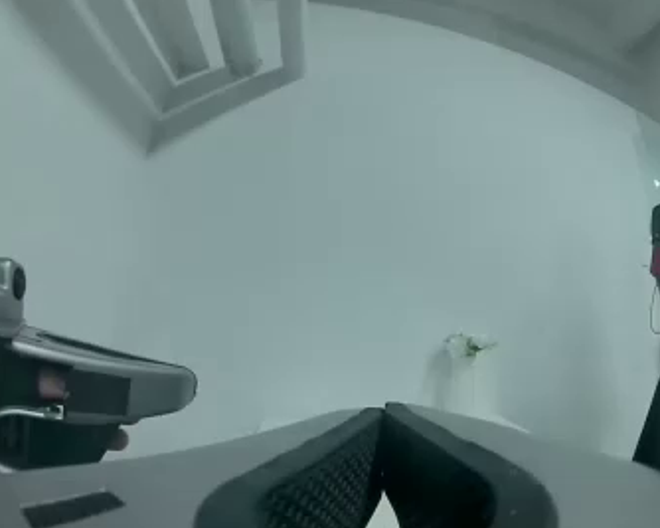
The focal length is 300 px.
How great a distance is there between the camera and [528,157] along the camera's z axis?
1.09 m

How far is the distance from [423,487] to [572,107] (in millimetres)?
1896

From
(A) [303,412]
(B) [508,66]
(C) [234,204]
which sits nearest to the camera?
(A) [303,412]

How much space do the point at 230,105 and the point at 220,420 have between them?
1154mm

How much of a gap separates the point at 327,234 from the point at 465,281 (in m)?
0.52

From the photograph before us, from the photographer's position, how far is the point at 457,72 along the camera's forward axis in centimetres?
117.7

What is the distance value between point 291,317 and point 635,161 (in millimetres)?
2005

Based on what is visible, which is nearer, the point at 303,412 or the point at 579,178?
the point at 303,412

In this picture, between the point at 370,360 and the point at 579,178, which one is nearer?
the point at 370,360

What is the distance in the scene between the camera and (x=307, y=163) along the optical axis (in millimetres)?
1076

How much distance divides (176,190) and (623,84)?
9.256ft

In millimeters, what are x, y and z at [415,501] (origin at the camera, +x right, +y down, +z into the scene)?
(24, 77, 79)

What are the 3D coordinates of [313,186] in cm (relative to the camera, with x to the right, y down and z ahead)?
(-6.4, -27.5, 105.8)

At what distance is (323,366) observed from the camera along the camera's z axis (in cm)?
94.3

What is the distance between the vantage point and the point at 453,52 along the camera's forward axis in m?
1.21

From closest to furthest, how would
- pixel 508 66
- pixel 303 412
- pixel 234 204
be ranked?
pixel 303 412, pixel 234 204, pixel 508 66

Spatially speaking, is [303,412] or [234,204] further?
[234,204]

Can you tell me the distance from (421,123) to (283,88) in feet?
1.94

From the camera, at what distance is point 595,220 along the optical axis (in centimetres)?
103.6

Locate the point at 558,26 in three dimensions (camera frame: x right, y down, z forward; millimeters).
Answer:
(1558, -1752, 1395)

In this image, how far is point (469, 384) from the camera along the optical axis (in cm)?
81.1

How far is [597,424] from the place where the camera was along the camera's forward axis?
86.7 cm

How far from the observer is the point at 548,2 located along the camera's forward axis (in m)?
1.34
